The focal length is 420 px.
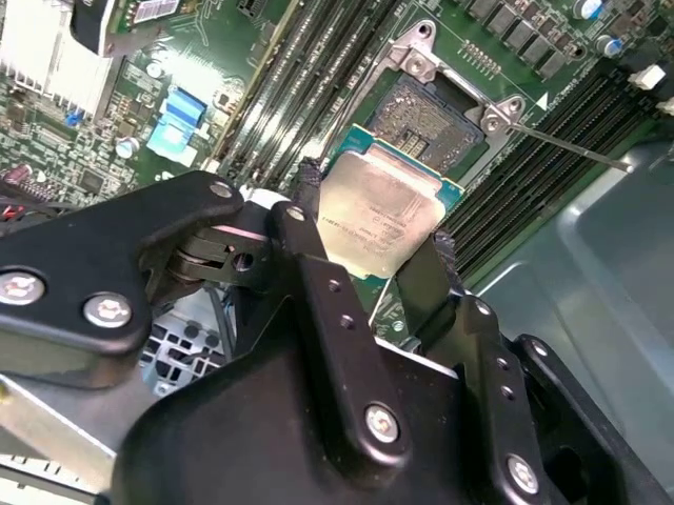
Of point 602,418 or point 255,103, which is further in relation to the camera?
point 255,103

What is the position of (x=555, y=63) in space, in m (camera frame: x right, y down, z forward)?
(0.098, -0.083, 0.184)

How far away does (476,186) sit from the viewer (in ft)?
0.72

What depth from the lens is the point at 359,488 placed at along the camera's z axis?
58mm

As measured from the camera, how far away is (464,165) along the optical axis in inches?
8.40

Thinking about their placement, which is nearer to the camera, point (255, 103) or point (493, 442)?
point (493, 442)

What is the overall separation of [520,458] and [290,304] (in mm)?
50

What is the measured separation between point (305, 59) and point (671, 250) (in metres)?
0.17

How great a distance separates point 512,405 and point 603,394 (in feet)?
0.35

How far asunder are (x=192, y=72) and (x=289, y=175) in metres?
0.07

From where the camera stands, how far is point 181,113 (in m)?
0.20

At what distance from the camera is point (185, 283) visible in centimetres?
10.1

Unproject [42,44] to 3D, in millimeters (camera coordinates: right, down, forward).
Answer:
(-129, -91, 183)

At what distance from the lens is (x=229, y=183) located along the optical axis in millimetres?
110

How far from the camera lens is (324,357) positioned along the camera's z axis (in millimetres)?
68

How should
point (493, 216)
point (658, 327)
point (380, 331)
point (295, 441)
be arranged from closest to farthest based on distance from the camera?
point (295, 441)
point (658, 327)
point (493, 216)
point (380, 331)

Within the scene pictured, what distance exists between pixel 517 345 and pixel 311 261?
2.55 inches

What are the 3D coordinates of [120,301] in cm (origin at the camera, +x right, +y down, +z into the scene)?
(-3.3, 0.8, 6.4)

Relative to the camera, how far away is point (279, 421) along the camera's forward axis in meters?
0.06

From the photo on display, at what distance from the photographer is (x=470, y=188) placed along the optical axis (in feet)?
0.72

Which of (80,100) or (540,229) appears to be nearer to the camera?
(80,100)

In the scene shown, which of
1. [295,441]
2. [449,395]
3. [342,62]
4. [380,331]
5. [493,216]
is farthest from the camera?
[380,331]

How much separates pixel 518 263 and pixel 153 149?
206 mm
